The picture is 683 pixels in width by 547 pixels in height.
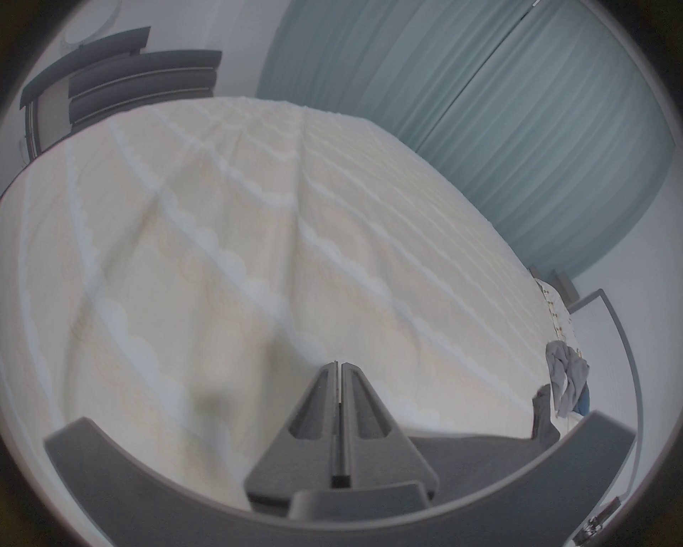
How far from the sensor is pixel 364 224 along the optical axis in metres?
0.202

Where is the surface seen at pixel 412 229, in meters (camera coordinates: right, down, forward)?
(0.105, -0.063, 0.255)

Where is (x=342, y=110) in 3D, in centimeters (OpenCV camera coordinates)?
(1.5, -121.8, 110.6)

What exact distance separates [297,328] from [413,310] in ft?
0.362

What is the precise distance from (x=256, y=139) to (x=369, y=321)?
0.908ft

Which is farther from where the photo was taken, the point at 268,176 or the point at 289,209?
the point at 268,176

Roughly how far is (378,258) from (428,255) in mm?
100

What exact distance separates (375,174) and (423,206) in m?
0.115

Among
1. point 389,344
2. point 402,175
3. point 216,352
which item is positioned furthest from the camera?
point 402,175

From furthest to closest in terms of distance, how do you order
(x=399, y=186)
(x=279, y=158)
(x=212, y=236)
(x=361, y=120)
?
(x=361, y=120), (x=399, y=186), (x=279, y=158), (x=212, y=236)

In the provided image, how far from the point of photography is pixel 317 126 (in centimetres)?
36.3

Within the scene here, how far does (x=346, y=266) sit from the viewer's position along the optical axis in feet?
0.510

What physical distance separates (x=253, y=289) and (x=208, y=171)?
0.138 meters

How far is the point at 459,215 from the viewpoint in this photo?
18.99 inches

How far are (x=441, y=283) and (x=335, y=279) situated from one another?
0.149m

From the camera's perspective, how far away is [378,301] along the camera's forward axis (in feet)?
0.496

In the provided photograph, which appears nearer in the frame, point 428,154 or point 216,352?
point 216,352

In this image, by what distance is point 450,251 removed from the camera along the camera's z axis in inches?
11.18

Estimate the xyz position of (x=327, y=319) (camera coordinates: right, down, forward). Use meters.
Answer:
(-0.009, 0.031, 0.122)

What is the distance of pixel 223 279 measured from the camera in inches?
4.05

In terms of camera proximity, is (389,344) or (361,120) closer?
(389,344)

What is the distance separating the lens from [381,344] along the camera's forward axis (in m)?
0.130

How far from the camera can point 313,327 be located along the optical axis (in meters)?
0.114
